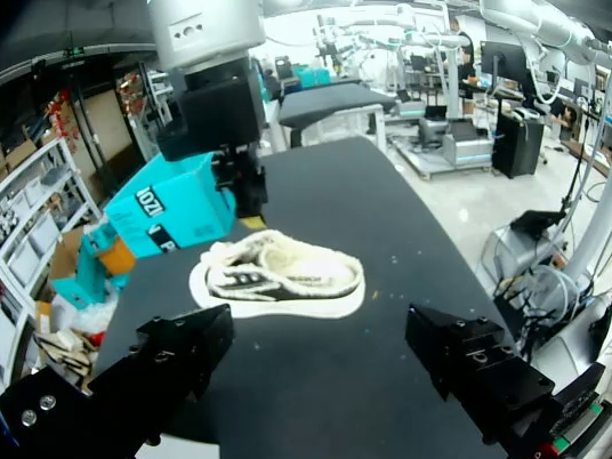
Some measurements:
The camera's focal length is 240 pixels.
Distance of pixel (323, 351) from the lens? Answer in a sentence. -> Pixel (323, 351) appears at a camera distance of 26.5 centimetres.
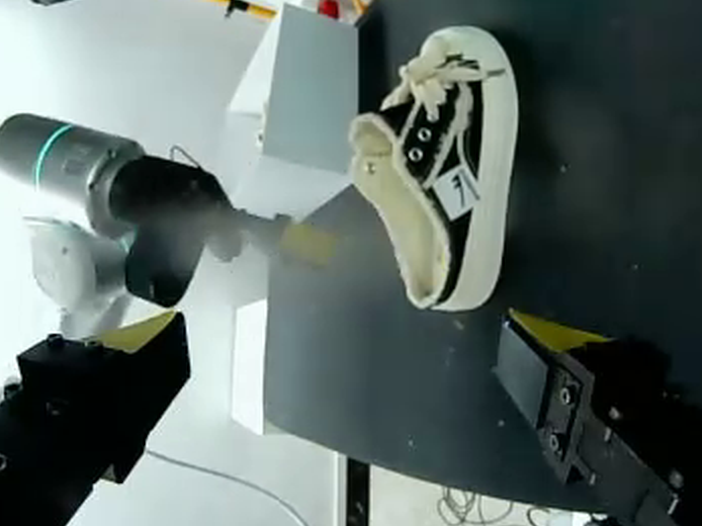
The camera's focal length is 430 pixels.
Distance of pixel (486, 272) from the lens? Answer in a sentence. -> Pixel (486, 272) appears at a camera distance of 33.2 centimetres.
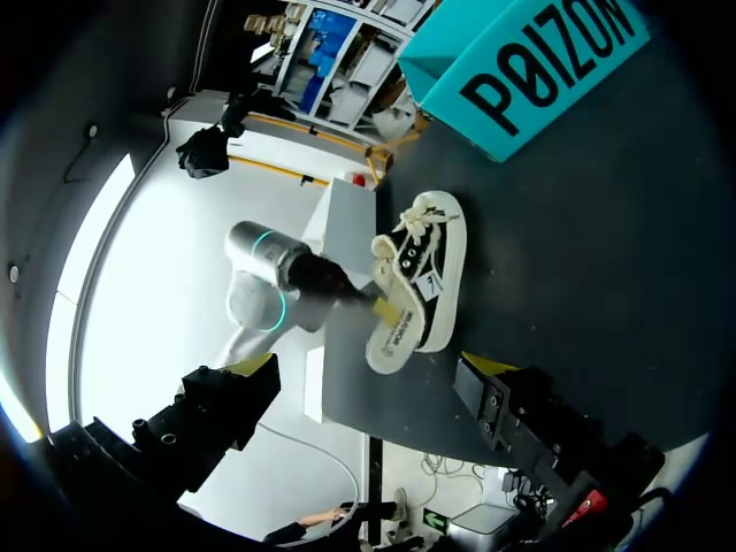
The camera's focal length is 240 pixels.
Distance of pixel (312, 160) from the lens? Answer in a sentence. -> Pixel (312, 160) appears at a camera distance of 221.4 centimetres.
